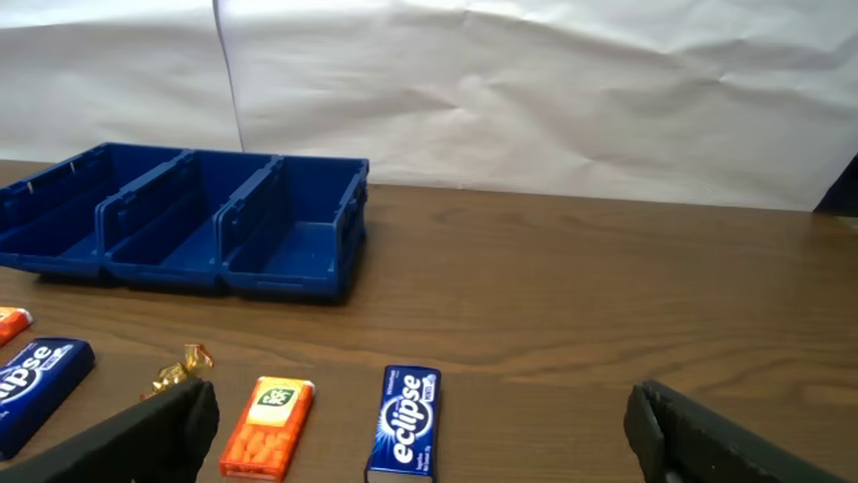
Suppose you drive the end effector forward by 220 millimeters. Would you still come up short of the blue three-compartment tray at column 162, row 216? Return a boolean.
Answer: True
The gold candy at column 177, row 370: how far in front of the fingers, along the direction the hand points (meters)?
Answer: Approximately 0.148 meters.
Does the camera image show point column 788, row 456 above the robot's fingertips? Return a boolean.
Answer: False.
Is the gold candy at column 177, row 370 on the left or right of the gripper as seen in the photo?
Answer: Left.
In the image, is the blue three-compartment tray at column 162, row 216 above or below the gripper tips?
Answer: Above.
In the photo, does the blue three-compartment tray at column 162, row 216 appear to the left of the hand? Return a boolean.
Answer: True
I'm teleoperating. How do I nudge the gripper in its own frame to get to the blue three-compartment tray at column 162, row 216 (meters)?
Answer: Left by 0.263 meters, then down by 0.103 meters, then forward by 0.310 meters.
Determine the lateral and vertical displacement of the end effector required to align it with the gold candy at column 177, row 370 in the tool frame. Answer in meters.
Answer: Left by 0.175 meters, then down by 0.145 meters.
